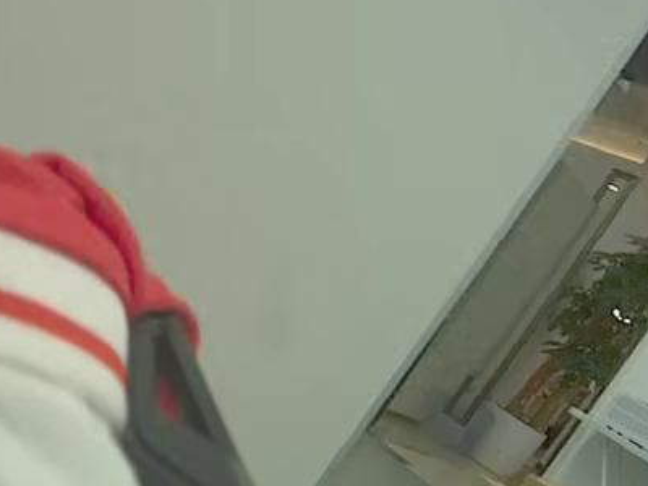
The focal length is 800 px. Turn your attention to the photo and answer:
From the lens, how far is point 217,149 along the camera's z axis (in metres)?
0.739

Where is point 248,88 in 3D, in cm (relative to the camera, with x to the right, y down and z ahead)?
(-6.7, -14.0, 73.4)

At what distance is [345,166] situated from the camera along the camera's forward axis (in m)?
0.876

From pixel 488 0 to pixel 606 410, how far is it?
8.945ft

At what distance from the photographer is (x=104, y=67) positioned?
61.5 cm

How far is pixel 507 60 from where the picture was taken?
100.1 cm

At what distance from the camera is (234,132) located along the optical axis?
74.5cm

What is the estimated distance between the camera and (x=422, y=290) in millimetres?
1092

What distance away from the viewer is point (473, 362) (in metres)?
4.282

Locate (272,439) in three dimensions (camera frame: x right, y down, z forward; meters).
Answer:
(-0.062, 0.244, 1.004)

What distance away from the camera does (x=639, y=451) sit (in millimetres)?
3242

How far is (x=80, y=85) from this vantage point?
23.79 inches

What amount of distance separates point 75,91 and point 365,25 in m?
0.316

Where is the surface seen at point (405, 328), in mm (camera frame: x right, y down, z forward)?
(99, 110, 1101)
